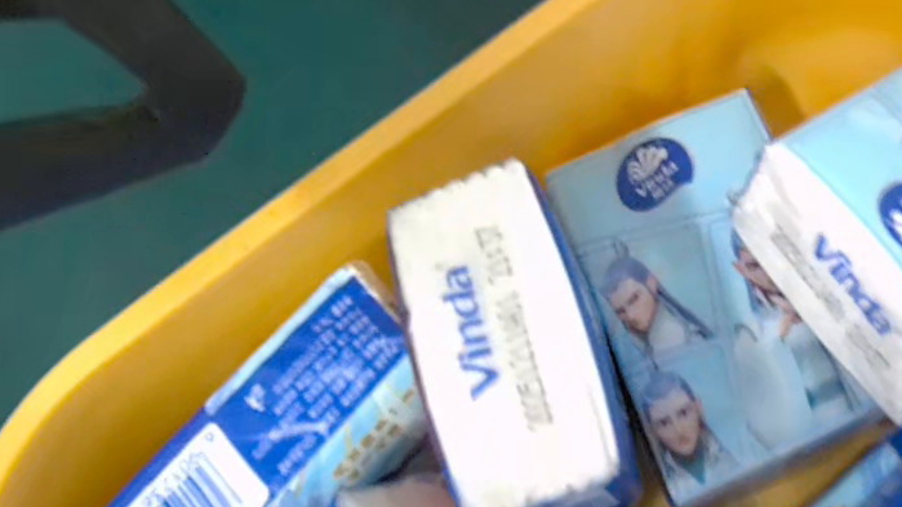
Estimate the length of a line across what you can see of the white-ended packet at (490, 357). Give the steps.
Actual size ≈ 3.2 cm
Edges: (419, 378), (598, 326)
Size in the image = √((598 − 419)² + (378 − 326)²) = 186 px
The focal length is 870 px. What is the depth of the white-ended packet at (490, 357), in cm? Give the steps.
Distance from the camera = focal length × actual size / size in the image = 870 × 3.2 / 186 = 15.0 cm
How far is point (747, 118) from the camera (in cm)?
19.4
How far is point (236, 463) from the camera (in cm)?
15.6
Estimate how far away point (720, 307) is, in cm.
18.4
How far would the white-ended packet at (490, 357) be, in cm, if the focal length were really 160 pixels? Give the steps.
Distance from the camera = focal length × actual size / size in the image = 160 × 3.2 / 186 = 2.8 cm
